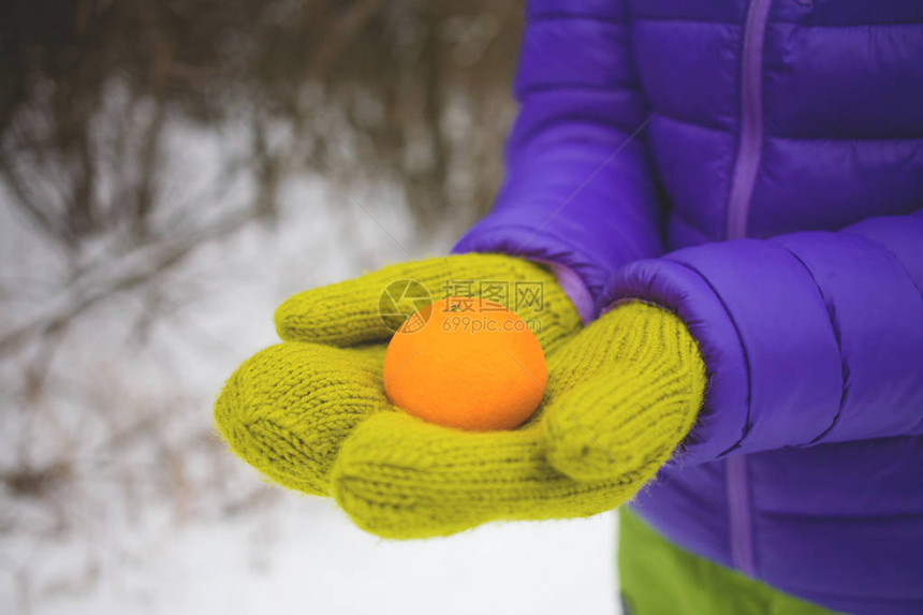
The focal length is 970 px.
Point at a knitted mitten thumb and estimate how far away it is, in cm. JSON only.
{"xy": [624, 394], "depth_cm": 37.0}
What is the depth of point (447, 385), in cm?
43.6
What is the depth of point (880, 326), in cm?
39.9
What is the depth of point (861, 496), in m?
0.463
